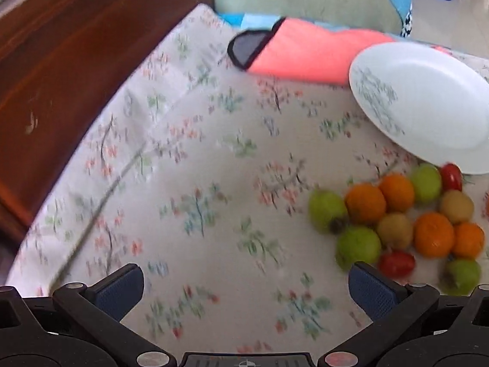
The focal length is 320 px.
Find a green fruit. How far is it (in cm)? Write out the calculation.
Pixel: (328, 210)
Edge pixels: (328, 190), (328, 232)
Size in the image = 232 - 190 = 42 px
Actual size ≈ 3.0 cm
Distance = focal length × actual size / size in the image = 320 × 3.0 / 42 = 22.9 cm
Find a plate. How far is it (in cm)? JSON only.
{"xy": [423, 97], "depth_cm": 30.7}
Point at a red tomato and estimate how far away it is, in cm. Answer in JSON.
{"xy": [397, 263], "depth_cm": 19.8}
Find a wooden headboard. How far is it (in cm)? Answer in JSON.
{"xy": [0, 109], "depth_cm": 18.7}
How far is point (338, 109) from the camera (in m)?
0.310
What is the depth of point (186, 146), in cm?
29.4
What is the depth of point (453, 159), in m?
0.250
